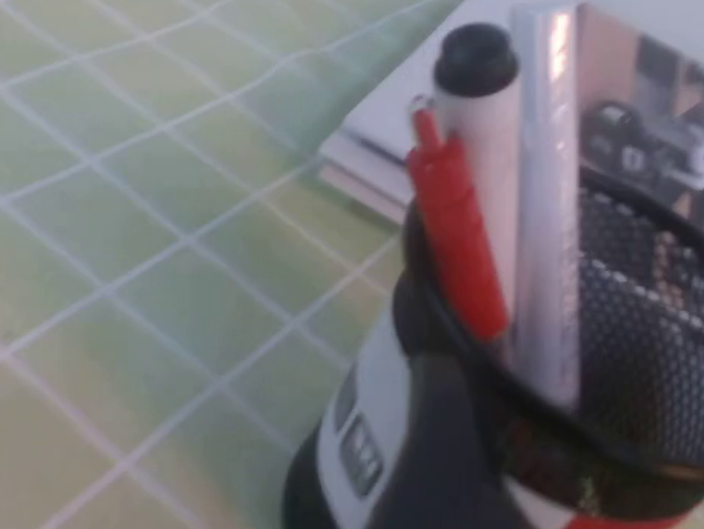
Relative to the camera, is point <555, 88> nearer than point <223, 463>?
Yes
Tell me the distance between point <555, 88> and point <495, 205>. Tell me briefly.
They're about 2.6 cm apart.
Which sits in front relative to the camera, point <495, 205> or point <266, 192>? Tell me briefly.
Point <495, 205> is closest.
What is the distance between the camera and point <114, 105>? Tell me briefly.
35.4 cm, roughly.
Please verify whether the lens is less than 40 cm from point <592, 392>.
Yes
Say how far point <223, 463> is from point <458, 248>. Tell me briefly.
Looks like 10.8 cm.
